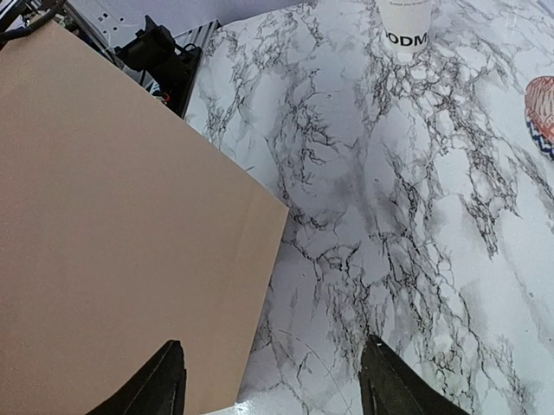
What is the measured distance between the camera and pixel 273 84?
42.5 centimetres

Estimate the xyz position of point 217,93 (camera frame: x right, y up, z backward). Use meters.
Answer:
(-0.086, 0.184, -0.464)

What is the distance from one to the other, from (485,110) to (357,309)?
0.28 metres

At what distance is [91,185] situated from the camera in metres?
0.13

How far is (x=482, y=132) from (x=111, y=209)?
0.36 metres

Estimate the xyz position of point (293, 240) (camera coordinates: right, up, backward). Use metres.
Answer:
(0.024, -0.036, -0.305)

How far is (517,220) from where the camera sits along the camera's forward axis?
225 millimetres

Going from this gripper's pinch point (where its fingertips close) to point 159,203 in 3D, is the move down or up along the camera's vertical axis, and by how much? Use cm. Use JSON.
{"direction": "up", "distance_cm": 5.3}

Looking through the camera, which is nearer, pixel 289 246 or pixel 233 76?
pixel 289 246

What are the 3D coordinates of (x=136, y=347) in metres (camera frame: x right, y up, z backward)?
(-0.081, -0.086, -0.154)

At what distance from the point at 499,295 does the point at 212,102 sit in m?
0.46

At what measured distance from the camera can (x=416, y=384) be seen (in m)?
0.06

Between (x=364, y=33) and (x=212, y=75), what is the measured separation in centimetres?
27.4

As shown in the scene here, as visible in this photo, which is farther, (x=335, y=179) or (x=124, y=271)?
(x=335, y=179)

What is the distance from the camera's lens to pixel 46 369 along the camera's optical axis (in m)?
0.10

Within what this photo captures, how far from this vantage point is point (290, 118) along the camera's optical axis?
0.38 m

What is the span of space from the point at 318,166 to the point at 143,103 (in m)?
0.22

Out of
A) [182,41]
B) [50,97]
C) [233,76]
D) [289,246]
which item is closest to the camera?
[50,97]

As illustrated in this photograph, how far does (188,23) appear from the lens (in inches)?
24.74

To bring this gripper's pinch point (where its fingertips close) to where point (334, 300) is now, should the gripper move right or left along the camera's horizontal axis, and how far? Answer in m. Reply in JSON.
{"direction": "right", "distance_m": 0.059}

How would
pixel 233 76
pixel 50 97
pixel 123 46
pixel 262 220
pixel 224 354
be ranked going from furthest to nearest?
pixel 233 76 → pixel 123 46 → pixel 262 220 → pixel 224 354 → pixel 50 97

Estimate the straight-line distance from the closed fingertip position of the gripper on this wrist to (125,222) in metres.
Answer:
0.11

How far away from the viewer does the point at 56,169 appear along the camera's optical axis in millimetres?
116

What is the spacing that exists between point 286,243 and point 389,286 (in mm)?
113

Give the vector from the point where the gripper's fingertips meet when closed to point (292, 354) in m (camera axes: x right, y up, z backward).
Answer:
(0.020, -0.087, -0.160)

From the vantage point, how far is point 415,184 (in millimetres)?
282

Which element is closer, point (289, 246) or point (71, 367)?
point (71, 367)
